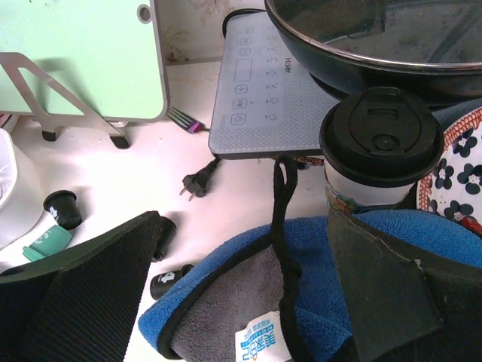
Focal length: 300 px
### Would the black-lidded cup near (380, 147) have to shift right in the image to move horizontally toward the plug near (197, 181)?
no

### If you traced a finger across the picture starting from its left side, would it hit the black-lidded cup near (380, 147) after the plug near (197, 181)?
yes

